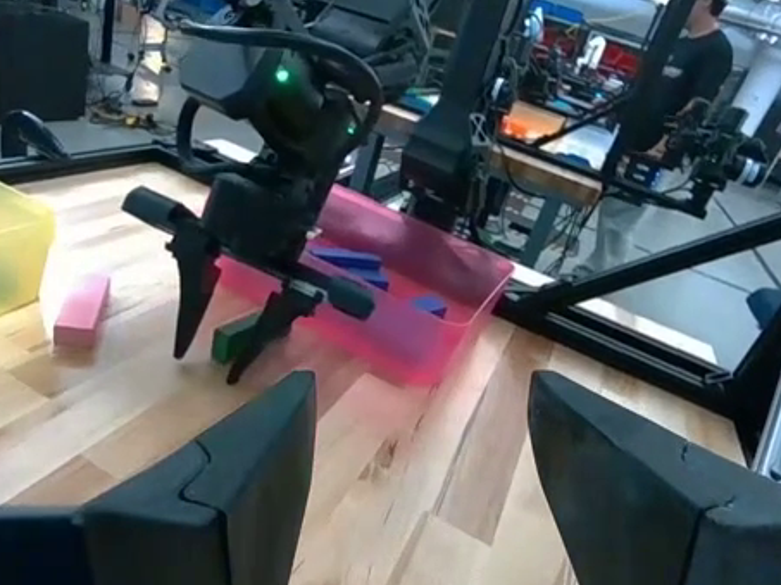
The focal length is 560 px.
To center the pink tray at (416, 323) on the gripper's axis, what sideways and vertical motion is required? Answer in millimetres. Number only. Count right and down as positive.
[18, 105]
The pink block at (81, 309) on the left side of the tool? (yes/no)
Yes.
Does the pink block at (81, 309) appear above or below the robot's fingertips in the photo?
Above.
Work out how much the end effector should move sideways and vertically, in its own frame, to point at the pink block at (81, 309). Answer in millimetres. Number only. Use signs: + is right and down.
[-219, 83]
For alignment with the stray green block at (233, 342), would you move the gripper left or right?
left
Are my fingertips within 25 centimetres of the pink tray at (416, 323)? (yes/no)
No.
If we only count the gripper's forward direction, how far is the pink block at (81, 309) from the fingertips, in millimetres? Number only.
268
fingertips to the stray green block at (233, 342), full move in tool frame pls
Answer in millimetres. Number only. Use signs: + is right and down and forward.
[-116, 110, 273]
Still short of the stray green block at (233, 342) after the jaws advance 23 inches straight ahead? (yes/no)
No.
